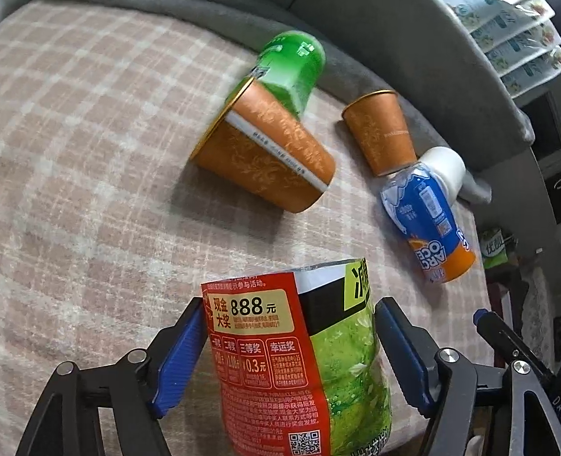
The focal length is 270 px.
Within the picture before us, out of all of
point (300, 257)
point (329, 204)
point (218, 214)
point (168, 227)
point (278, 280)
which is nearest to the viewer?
point (278, 280)

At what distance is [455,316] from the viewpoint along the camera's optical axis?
291mm

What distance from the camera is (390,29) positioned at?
253mm

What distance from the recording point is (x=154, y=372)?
67mm

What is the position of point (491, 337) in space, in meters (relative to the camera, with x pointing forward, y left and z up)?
(0.129, -0.139, -0.073)

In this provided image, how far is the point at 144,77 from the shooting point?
18.1 centimetres

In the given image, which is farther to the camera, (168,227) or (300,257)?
(300,257)

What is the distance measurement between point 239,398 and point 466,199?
510 millimetres

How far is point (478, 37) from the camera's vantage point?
0.298 meters

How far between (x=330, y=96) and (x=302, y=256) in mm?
220

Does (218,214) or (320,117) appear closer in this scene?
(218,214)

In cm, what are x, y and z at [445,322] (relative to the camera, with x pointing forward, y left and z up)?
(27.1, -19.8, -11.4)

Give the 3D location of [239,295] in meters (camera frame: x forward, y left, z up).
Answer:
(0.088, 0.014, -0.022)

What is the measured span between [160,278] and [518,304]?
1131mm

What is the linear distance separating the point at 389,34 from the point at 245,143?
10.83 inches

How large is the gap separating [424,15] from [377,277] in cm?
31.8

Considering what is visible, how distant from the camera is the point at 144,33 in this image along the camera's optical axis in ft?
0.635

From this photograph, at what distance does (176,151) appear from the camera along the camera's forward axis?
178 millimetres

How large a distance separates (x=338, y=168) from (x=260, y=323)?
212 mm

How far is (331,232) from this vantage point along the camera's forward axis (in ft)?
0.746

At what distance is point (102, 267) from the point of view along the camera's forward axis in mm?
127

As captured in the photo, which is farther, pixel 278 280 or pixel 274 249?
pixel 274 249

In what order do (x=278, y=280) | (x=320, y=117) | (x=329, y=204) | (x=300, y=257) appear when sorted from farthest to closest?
(x=320, y=117) → (x=329, y=204) → (x=300, y=257) → (x=278, y=280)
